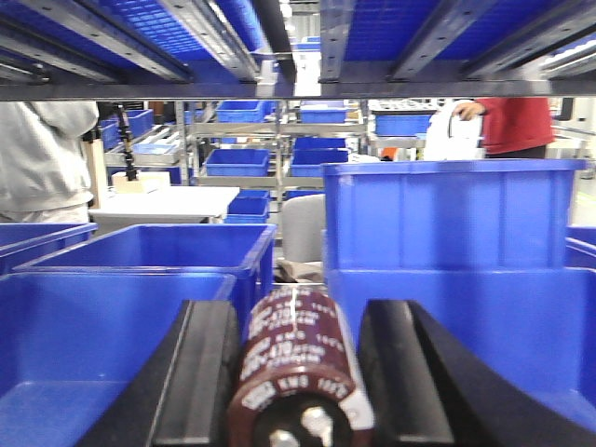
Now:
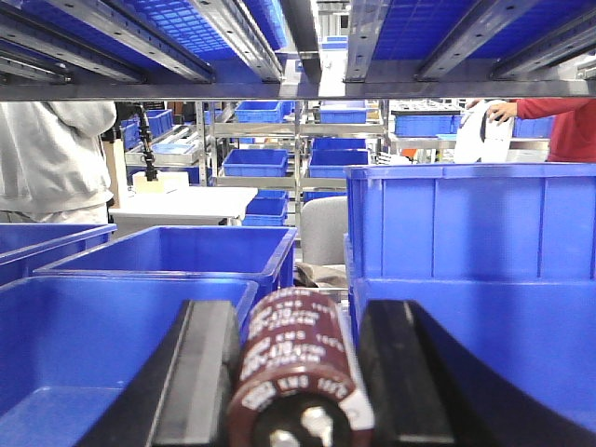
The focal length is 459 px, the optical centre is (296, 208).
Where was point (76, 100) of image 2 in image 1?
[56, 100]
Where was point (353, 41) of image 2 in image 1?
[324, 43]
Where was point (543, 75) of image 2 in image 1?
[508, 76]
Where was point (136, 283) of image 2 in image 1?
[116, 278]
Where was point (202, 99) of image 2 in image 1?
[181, 99]
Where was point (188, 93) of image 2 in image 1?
[166, 93]
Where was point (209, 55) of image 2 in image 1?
[186, 56]
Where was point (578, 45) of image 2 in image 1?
[535, 47]
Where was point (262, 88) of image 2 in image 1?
[239, 88]
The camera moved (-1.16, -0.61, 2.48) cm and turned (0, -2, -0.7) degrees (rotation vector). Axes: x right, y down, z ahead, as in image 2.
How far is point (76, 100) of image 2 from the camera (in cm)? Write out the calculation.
Same point in image 1: (56, 100)
Lens distortion: small
Corrected for the turn = (56, 100) rotated by (0, 2, 0.7) degrees = (77, 99)
Parallax in x = 77 - 76 = 1 px, too small to triangulate
Depth by eye: about 98.3 cm
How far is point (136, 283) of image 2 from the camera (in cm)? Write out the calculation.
Same point in image 1: (116, 278)
Lens distortion: small
Corrected for the turn = (116, 278) rotated by (0, 2, 0.7) degrees = (133, 275)
Parallax in y = 275 - 283 = -8 px, too small to triangulate
Depth by eye: about 60.2 cm
